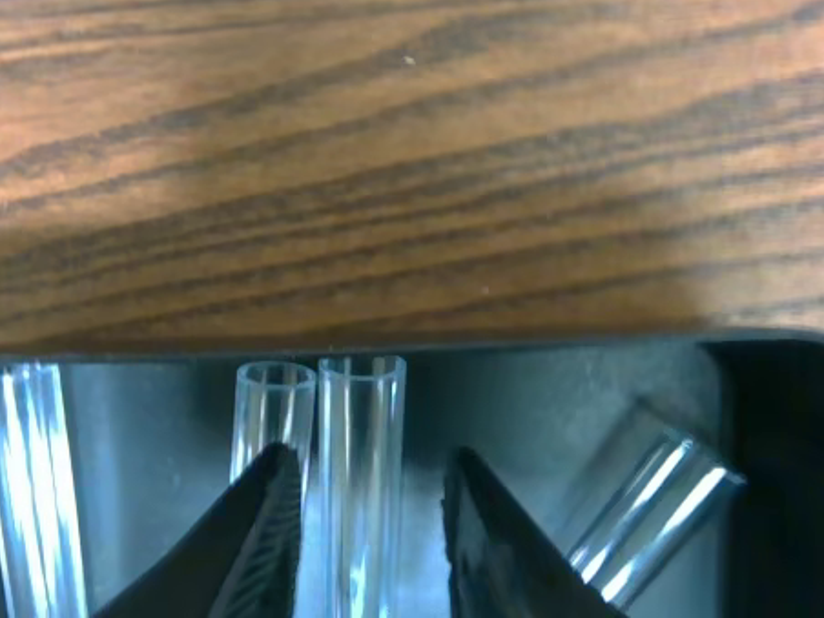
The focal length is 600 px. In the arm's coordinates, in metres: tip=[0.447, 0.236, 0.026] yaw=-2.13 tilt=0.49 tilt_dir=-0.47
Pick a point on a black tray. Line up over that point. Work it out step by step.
Black tray: pixel (810, 420)
Spot straight below the gripper: (394, 408)
Offset right in the image ≈ 0.073 m
Offset up in the image ≈ 0.007 m (measured in the arm's xy plane; from this camera angle, the point appears below the landing spot)
Image right, in the arm's axes = (cos(yaw), sin(yaw)) = (cos(-2.13), sin(-2.13)) = (-0.531, -0.848)
Image up, in the arm's axes = (-sin(yaw), cos(yaw)) = (0.848, -0.531)
Move = offset right × image right + offset up × image up = 0.073 × (-0.531, -0.848) + 0.007 × (0.848, -0.531) = (-0.033, -0.066) m
Goal = tip + move = (0.447, 0.236) + (-0.033, -0.066) = (0.414, 0.170) m
Distance to move = √((-0.033)² + (-0.066)²) = 0.074 m
Lined up before the move (within 0.02 m)? 0.074 ≥ 0.02, so no
